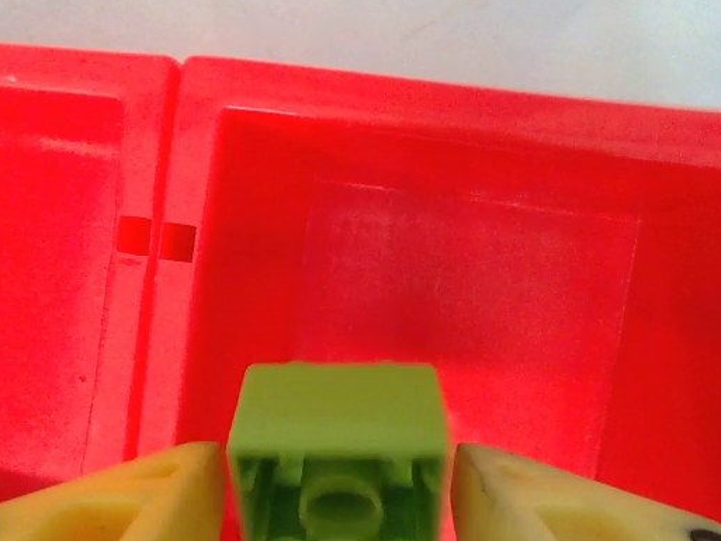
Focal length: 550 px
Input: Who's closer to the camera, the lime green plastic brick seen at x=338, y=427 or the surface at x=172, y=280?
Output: The lime green plastic brick seen at x=338, y=427, it seems.
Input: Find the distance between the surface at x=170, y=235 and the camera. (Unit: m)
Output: It's about 0.103 metres away.
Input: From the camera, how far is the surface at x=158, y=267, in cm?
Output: Close to 10.3 centimetres.
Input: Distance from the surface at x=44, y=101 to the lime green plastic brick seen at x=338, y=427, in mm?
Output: About 94 millimetres.
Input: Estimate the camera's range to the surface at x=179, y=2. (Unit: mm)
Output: Maybe 182 millimetres.
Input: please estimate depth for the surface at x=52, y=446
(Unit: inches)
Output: That's 7.4 inches.
